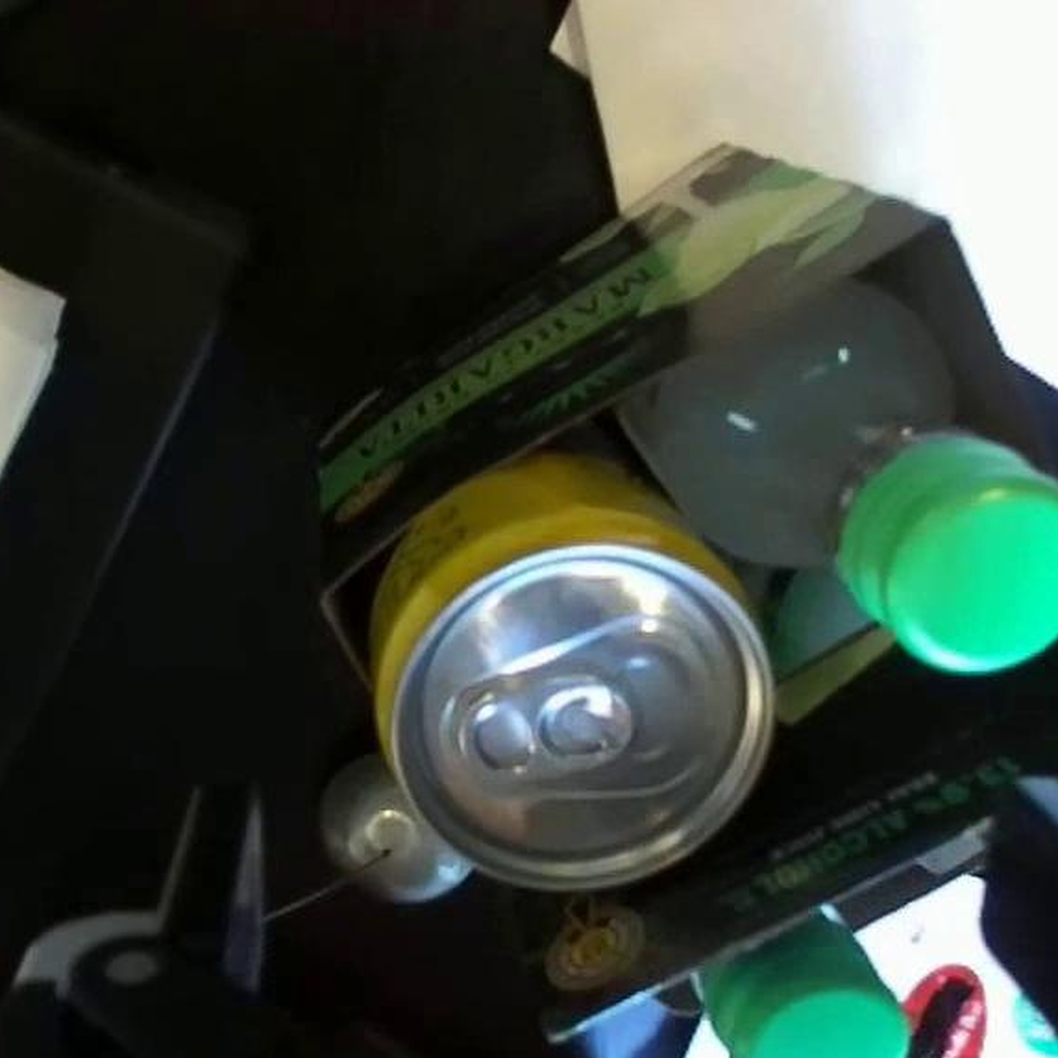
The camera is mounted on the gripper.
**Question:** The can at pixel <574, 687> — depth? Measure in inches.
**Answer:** It's about 7.6 inches away.

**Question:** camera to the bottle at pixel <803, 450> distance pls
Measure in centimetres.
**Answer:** I'd say 22.4 centimetres.

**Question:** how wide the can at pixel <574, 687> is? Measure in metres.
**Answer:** Around 0.055 metres across.

